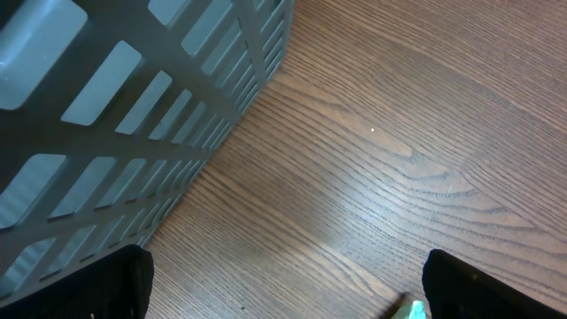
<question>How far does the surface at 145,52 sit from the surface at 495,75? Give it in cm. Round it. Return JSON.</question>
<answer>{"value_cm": 32}</answer>
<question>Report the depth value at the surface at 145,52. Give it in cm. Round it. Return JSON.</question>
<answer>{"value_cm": 10}</answer>
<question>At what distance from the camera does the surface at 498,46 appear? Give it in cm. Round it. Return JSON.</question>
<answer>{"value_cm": 28}</answer>
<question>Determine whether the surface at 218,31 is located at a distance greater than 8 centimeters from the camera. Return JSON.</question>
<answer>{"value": true}</answer>
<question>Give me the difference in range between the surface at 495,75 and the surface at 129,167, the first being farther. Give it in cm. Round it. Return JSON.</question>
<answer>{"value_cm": 14}</answer>
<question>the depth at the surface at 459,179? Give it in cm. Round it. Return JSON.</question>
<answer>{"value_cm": 28}</answer>
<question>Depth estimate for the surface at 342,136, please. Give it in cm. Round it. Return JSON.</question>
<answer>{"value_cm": 28}</answer>
